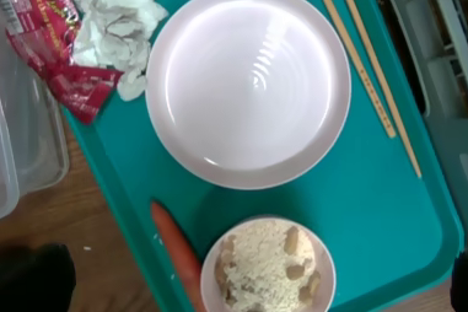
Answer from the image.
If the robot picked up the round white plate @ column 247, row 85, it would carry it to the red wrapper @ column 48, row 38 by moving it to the left in the frame.
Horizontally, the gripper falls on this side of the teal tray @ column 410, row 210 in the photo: left
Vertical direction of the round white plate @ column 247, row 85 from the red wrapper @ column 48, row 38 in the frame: down
